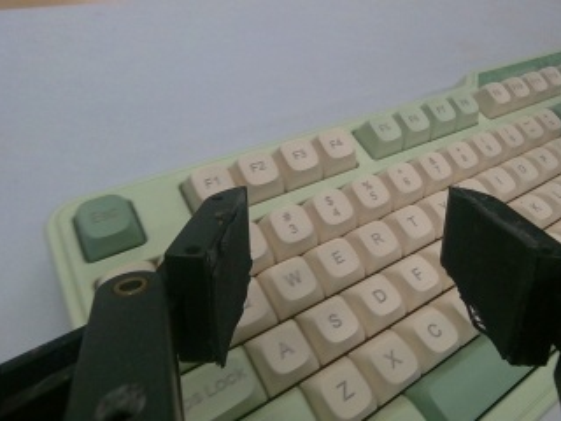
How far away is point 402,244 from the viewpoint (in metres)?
0.146

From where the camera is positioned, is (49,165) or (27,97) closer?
(49,165)

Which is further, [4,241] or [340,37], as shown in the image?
[340,37]

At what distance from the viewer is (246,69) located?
0.851 ft

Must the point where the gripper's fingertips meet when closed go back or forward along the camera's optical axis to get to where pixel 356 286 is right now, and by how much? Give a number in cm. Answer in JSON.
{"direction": "forward", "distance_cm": 2.2}

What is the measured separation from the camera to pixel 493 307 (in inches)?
3.01

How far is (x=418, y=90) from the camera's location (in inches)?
10.62

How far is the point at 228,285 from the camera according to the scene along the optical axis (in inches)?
3.15

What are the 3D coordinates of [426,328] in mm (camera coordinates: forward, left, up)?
(123, -49, -40)

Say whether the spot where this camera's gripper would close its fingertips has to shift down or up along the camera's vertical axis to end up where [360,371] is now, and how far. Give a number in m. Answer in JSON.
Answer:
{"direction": "down", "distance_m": 0.047}

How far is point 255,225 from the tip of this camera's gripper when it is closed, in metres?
0.037

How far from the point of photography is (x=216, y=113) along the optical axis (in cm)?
22.8

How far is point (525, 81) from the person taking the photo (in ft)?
0.717

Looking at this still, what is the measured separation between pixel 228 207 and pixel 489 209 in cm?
5.9

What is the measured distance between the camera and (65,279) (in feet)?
0.412

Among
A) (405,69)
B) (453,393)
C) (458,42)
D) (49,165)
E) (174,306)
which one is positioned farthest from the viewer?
(458,42)

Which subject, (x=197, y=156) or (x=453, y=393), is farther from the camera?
(x=197, y=156)

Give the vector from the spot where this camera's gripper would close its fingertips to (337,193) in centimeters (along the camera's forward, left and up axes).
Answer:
(3.9, -0.4, 0.9)

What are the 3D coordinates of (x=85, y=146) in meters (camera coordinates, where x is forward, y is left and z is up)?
(0.200, 0.099, 0.032)

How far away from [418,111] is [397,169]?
1.67 inches

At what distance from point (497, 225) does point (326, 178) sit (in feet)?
0.303

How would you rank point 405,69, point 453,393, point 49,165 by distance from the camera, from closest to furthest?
point 453,393 < point 49,165 < point 405,69

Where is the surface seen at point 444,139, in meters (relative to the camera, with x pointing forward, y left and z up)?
(0.188, -0.084, 0.036)

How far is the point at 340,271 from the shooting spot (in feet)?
0.436

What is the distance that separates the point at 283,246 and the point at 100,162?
0.373ft

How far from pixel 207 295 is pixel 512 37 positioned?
40.5 cm

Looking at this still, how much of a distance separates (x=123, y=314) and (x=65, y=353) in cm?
1.3
